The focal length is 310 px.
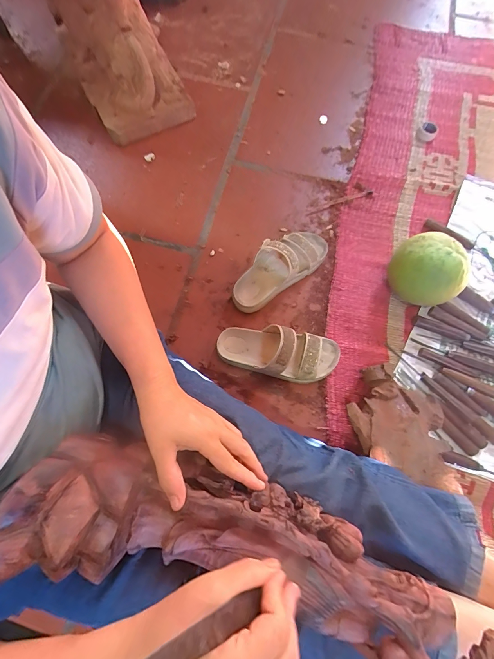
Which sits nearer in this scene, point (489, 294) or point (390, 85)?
point (489, 294)

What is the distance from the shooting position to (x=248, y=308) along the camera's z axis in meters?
0.609

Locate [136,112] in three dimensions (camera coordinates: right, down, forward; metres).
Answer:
(-0.255, -0.499, 0.710)

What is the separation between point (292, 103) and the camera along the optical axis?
82.2 centimetres

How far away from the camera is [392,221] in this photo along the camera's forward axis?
2.296ft

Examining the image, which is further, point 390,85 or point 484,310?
point 390,85

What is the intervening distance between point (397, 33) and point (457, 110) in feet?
0.910

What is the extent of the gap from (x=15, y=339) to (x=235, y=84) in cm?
89.9

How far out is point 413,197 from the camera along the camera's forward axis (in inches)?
28.07

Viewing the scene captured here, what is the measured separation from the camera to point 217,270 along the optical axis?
0.664 metres

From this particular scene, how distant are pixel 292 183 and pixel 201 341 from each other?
0.446m

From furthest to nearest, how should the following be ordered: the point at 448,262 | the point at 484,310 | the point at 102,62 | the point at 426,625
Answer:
the point at 102,62, the point at 484,310, the point at 448,262, the point at 426,625

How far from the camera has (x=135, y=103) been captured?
70.4cm

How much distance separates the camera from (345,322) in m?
0.624

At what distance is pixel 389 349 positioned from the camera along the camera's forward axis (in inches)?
23.89

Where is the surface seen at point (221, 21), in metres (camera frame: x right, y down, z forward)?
(-0.075, -0.917, 0.918)

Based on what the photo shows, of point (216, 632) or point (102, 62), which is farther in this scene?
point (102, 62)

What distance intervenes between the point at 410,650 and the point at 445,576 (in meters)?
0.137

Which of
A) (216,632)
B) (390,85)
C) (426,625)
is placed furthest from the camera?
(390,85)

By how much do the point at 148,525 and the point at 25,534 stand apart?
0.340 ft

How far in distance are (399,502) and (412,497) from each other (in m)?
0.029

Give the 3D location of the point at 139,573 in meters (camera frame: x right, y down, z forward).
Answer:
(-0.114, 0.259, 0.327)

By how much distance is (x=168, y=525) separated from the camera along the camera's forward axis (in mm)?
313
